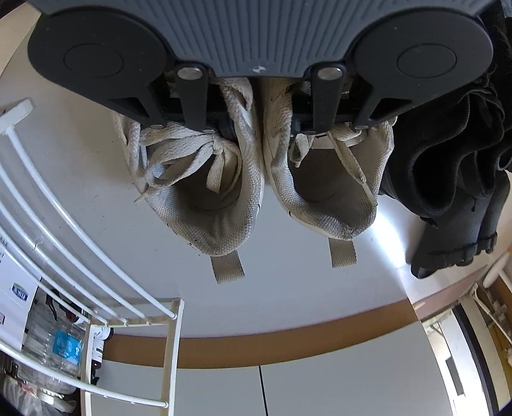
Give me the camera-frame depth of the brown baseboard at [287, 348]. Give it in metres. 0.515
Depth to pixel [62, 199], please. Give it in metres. 0.231
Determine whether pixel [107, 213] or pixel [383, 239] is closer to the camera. pixel [107, 213]
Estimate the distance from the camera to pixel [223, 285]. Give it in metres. 0.379
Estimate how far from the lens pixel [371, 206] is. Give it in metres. 0.137
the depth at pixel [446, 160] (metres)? 0.176
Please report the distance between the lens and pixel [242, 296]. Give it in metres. 0.410
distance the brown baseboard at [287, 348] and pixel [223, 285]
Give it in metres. 0.302
